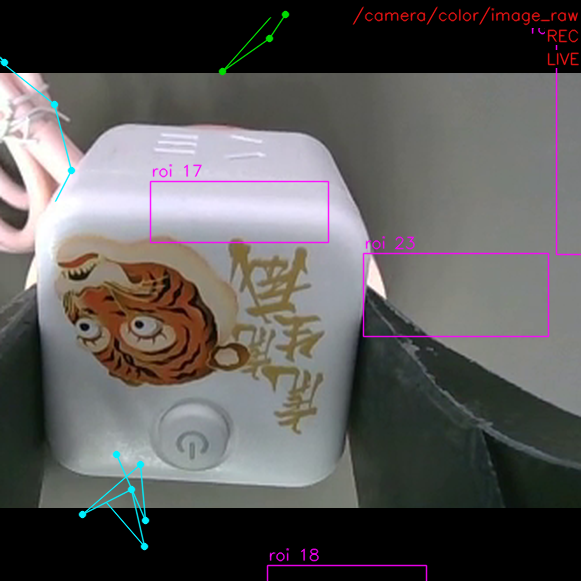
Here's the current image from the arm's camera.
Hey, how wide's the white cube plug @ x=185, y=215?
5.5 centimetres
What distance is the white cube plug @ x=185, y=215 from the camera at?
11.2 centimetres
